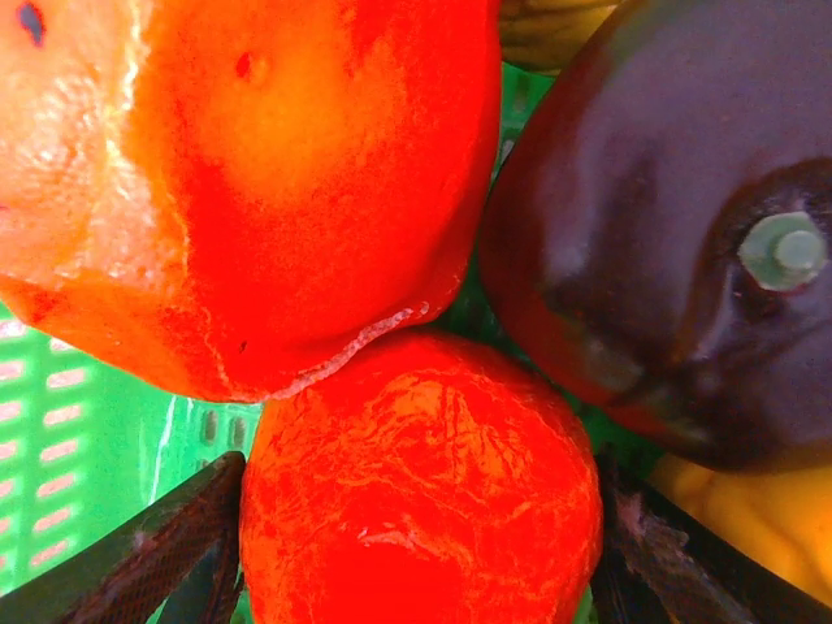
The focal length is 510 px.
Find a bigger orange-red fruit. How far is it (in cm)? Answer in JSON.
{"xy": [420, 488], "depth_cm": 6.2}
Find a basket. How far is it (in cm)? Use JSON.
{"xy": [96, 442], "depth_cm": 10.3}
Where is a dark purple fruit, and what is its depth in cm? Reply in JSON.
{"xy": [657, 226], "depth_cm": 5.1}
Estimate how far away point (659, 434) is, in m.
0.065
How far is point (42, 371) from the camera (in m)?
0.093
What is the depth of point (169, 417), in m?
0.112
